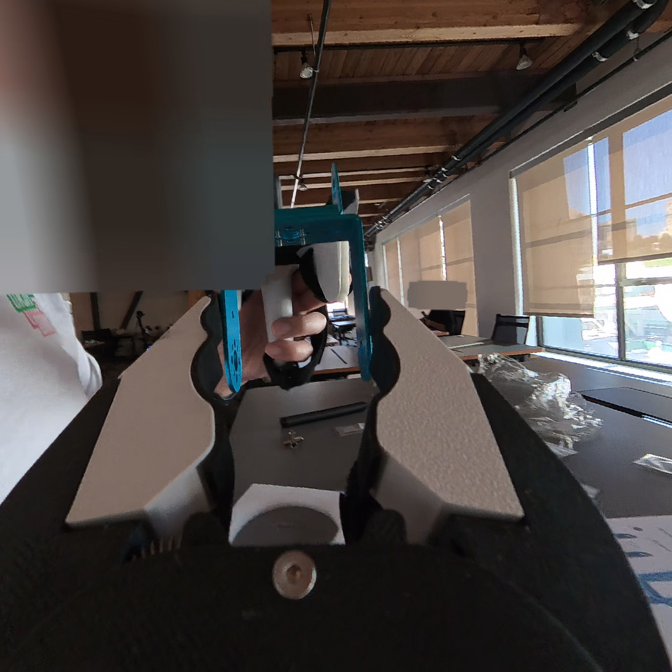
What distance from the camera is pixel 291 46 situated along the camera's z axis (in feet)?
9.618

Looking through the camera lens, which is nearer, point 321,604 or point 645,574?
point 321,604

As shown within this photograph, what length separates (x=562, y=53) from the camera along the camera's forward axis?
3606 millimetres

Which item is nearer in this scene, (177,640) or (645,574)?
(177,640)

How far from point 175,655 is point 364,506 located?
0.320 metres

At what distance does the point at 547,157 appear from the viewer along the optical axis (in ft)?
14.704

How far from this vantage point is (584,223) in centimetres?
424.5

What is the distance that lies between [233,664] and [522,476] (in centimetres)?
5.6

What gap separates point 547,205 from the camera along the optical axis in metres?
4.665

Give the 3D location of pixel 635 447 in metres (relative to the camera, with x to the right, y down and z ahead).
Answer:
(0.343, 0.127, 0.465)

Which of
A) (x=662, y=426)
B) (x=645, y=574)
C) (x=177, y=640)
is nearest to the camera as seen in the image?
(x=177, y=640)

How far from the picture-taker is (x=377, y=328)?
0.388ft

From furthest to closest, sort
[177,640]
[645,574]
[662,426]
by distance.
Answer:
[662,426] > [645,574] > [177,640]

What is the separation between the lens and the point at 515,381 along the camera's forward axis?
773 mm

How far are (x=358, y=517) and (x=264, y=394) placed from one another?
1.669 feet

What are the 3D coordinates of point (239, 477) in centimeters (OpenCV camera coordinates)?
(-11.8, 16.7, 42.6)

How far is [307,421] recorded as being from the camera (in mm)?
588

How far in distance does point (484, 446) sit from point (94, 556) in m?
0.072

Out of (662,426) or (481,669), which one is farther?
(662,426)

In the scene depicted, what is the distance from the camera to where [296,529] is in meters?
0.325

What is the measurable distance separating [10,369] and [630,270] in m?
4.979

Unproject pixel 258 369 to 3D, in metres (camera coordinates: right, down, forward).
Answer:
(-0.065, 0.027, 0.287)

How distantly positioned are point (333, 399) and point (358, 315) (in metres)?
0.597
